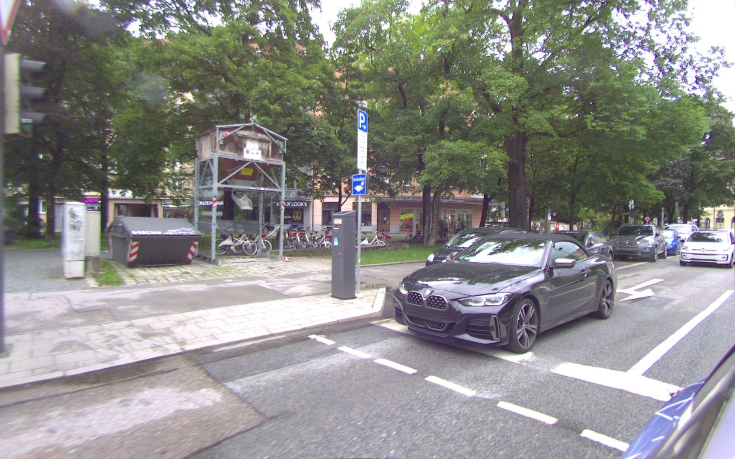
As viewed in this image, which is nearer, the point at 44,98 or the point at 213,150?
the point at 44,98

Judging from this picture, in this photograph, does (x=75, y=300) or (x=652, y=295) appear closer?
(x=75, y=300)

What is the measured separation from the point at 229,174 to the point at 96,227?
12.7ft

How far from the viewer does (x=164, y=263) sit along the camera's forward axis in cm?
1069

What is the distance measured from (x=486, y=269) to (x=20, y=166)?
20.1 meters

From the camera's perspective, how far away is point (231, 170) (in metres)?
12.4

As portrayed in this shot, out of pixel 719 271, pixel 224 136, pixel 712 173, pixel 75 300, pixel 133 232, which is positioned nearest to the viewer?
pixel 75 300

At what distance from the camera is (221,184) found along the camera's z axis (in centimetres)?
1177

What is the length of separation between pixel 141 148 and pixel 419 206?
31611 millimetres

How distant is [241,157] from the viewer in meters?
12.2

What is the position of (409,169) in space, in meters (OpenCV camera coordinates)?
(2.43, -2.78, 19.71)

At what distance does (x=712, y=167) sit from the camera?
4229 centimetres

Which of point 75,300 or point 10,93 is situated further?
point 75,300

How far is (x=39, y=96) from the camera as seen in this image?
4313 mm

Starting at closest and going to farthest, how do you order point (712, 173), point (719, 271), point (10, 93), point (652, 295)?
point (10, 93) → point (652, 295) → point (719, 271) → point (712, 173)

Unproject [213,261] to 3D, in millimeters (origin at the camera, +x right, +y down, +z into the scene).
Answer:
(-4584, 1067, 11659)

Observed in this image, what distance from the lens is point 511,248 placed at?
22.1ft

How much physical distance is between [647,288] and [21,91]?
12295mm

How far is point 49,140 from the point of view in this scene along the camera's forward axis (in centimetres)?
1707

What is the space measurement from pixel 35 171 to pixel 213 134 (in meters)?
9.31

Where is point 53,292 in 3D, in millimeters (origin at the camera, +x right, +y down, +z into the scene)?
(-5660, 1192, 6968)

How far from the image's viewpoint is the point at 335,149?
1658 cm

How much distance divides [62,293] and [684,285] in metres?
14.3
